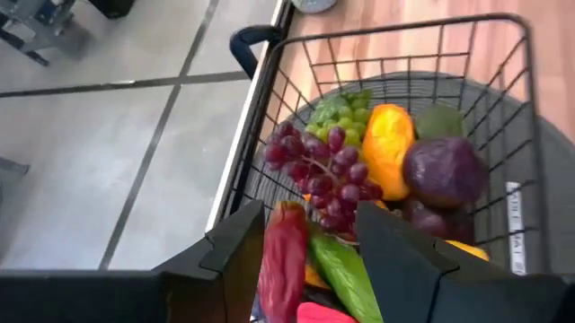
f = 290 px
Q1. If this photo were rotated 180 degrees, would the plum at (442, 172) end up right of centre?
A1. No

Q2. If a hand at the photo's centre reaches for the orange mango at (387, 147), does it go left or right?
A2. Right

Q3. To widen the gap between the plum at (442, 172) and the red chili at (280, 260) by moving only the red chili at (280, 260), should it be shoved left or right in the image?
A3. Left

Q4. Would pushing the orange mango at (387, 147) to the left, as seen from the camera, move it toward the red chili at (280, 260)?
A4. Yes

